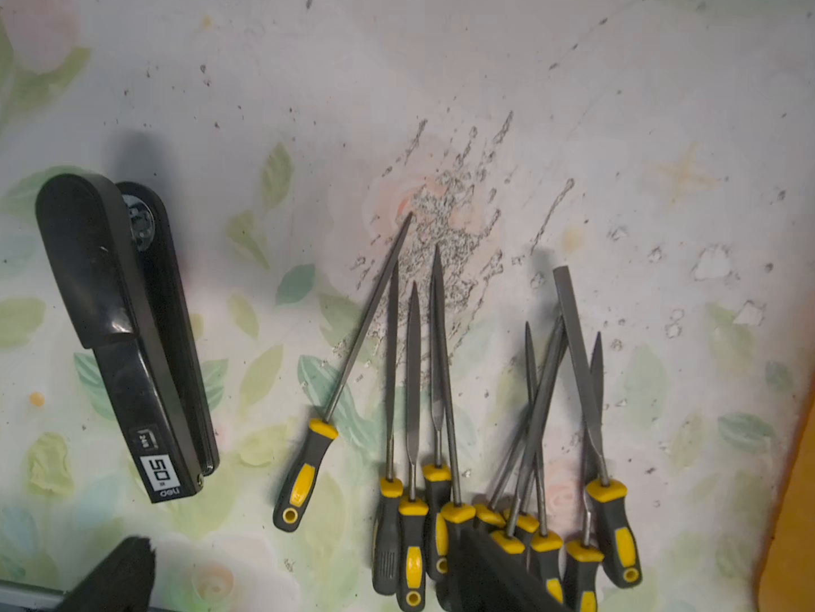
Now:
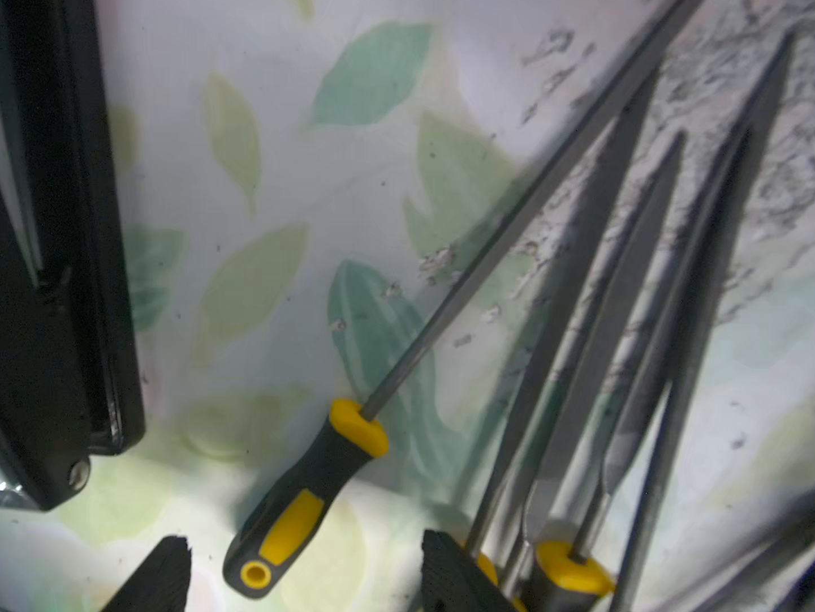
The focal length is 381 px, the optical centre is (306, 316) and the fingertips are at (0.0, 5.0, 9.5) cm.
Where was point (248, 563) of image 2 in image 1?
[285, 510]
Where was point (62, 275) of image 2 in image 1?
[180, 390]
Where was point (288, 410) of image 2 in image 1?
[289, 430]
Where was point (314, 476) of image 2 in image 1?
[308, 456]
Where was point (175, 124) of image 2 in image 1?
[218, 316]
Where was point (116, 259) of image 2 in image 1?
[199, 377]
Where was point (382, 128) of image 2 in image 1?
[304, 301]
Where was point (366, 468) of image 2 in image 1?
[331, 447]
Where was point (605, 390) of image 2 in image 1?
[423, 385]
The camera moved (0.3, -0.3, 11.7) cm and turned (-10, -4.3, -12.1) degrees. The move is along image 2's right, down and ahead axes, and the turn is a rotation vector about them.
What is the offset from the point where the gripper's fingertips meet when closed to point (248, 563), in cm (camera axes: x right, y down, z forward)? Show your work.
Match in image 1: (285, 510)
Lens distortion: small
With the camera's turn undone = (285, 510) rotated by (10, 4.3, 12.1) degrees = (283, 427)
Disparity in y = 427 − 563 = -136 px
Pixels from centre = 427 − 316 = 111 px
Depth = (focal length × move down − pixels from centre × move ahead) ÷ disparity = (381 × (-0.3) − 111 × 11.7) ÷ (-136) = (-114.3 − 1298.7) ÷ (-136) = -1413 ÷ (-136) = 10.4 cm
Right of the camera ≈ -1.6 cm
Down from the camera ≈ 6.3 cm
Offset = (right, down, depth) − fingertips = (-1.6, 6.3, 10.4) − (0.0, 5.0, 9.5) = (-1.6, 1.3, 0.9) cm
Between the fingers? maybe
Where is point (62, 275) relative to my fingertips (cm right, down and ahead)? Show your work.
Match in image 1: (180, 390)
Lens distortion: small
With the camera's turn undone = (180, 390) rotated by (10, 4.3, 12.1) degrees = (207, 298)
Disparity in x = 207 − 62 = 145 px
Pixels from centre = 207 − 306 = -99 px
Depth = (focal length × move right − pixels from centre × move ahead) ÷ disparity = (381 × 0.3 − (-99) × 11.7) ÷ 145 = (114.3 − (-1158.3)) ÷ 145 = 1272.6 ÷ 145 = 8.8 cm
Right of the camera = (x − centre x) × depth ÷ focal length = (62 − 306) × 8.8 ÷ 381 = -5.6 cm
Down from the camera = (y − centre y) × depth ÷ focal length = (275 − 316) × 8.8 ÷ 381 = -0.9 cm
Offset = (right, down, depth) − fingertips = (-5.6, -0.9, 8.8) − (0.0, 5.0, 9.5) = (-5.6, -5.9, -0.7) cm
Between the fingers? no
